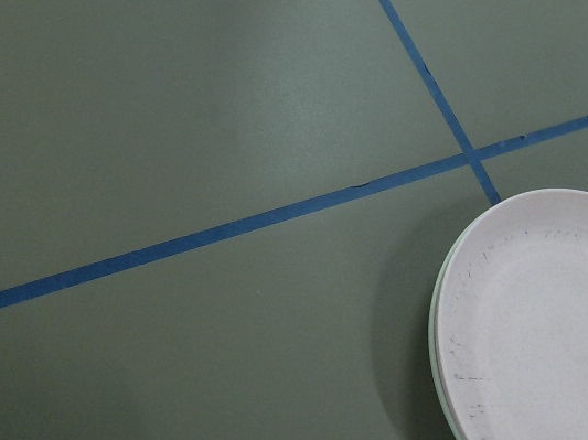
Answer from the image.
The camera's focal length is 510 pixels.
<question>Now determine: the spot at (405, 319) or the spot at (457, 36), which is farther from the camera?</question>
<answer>The spot at (457, 36).</answer>
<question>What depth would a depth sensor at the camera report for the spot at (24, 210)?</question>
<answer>About 12.6 inches.</answer>
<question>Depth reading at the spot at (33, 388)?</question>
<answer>About 11.2 inches.</answer>
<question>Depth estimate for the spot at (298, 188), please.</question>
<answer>About 14.1 inches.</answer>
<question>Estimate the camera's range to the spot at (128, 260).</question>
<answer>About 12.6 inches.</answer>
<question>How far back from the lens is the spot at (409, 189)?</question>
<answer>About 14.8 inches.</answer>
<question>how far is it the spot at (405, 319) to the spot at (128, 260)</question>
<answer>About 7.2 inches.</answer>
